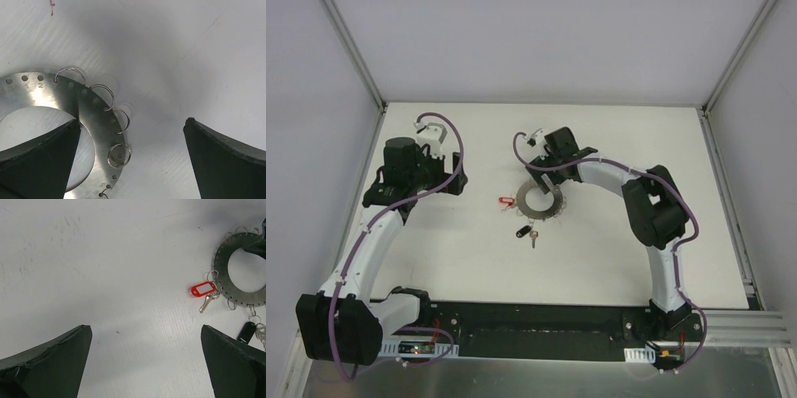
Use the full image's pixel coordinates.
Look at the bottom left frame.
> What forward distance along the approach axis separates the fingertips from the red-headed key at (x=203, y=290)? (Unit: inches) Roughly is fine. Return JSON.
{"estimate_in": 6}
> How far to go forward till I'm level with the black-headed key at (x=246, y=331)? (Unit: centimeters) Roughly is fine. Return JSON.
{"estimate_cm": 10}
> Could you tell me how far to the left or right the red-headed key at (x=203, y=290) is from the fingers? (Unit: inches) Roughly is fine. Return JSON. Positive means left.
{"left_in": -4}
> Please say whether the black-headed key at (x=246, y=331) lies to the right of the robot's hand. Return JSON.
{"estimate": true}
